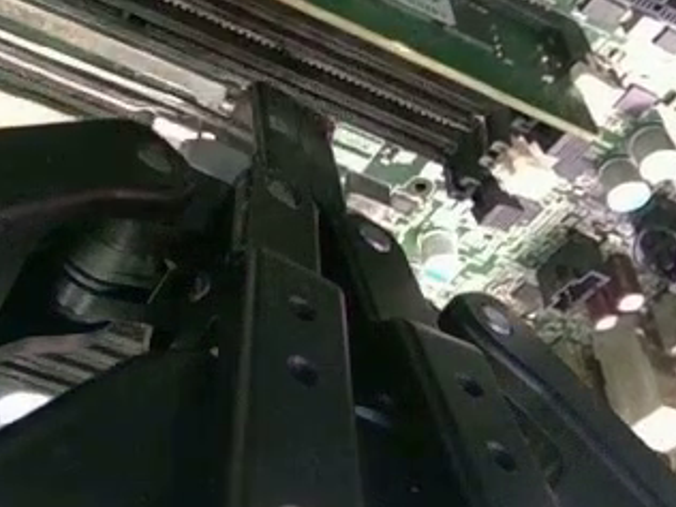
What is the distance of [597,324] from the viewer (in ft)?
0.675

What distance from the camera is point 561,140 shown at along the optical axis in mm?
156

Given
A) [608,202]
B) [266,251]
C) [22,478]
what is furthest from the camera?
[608,202]

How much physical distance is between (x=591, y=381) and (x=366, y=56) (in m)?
0.108

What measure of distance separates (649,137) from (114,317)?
4.63 inches

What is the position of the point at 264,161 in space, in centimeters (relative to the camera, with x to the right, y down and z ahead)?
(-1.2, -1.4, 13.1)

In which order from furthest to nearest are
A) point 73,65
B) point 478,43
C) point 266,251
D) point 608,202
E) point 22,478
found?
point 608,202, point 73,65, point 478,43, point 266,251, point 22,478

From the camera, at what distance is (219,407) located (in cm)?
8.0

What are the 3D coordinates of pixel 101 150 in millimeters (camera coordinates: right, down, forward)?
(-31, -13, 108)

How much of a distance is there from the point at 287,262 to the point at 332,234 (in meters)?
0.026

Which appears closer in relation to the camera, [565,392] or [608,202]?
[565,392]

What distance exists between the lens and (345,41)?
157 mm

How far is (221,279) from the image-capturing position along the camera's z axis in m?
0.102

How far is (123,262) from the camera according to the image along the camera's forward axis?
109 millimetres

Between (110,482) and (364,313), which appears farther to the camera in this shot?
(364,313)

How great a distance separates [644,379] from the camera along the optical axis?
208mm

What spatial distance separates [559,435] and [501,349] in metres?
0.014

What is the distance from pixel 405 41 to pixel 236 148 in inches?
1.42

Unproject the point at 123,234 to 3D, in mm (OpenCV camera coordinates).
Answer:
(-28, -2, 108)

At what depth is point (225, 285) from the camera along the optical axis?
0.099m

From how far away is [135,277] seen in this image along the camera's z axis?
0.111 meters

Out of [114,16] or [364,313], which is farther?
[114,16]

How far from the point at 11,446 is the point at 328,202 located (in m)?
0.072
